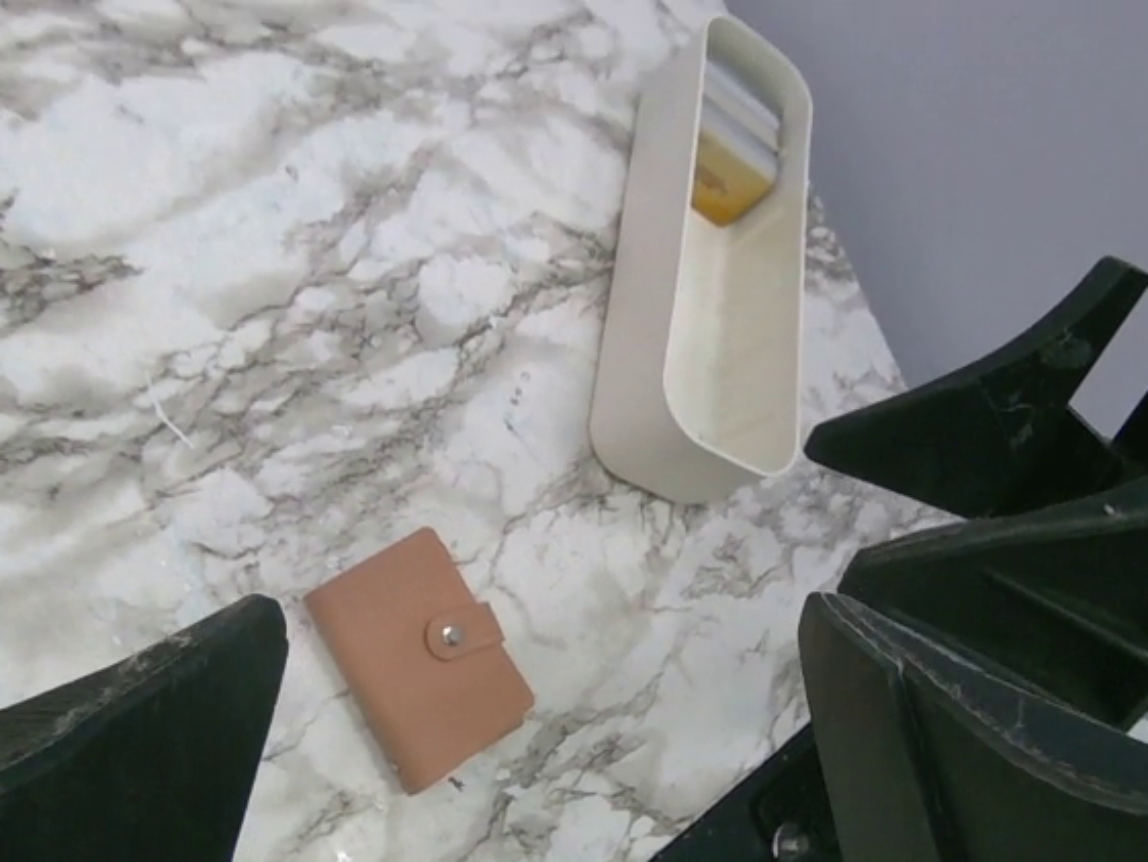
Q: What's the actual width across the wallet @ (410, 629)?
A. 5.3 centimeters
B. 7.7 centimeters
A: B.
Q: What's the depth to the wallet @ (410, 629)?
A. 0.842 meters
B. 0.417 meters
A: B.
